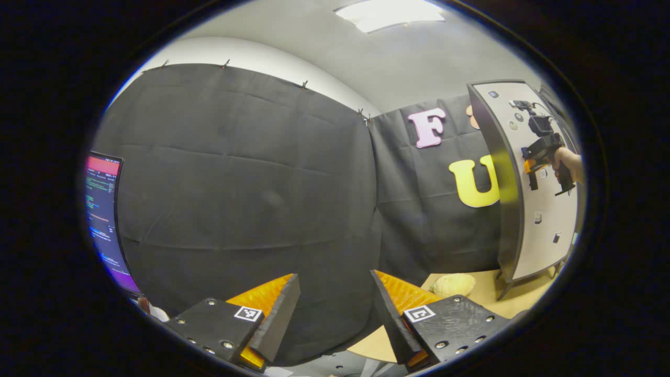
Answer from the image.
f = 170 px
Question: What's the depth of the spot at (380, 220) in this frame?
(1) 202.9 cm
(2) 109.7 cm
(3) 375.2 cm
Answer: 2

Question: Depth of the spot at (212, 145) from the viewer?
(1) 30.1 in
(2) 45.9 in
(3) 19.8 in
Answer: 3

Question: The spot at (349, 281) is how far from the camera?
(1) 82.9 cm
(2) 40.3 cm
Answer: 1

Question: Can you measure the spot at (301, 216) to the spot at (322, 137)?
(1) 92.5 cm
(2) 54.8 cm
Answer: 2

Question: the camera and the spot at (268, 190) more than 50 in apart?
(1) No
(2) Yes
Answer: 1

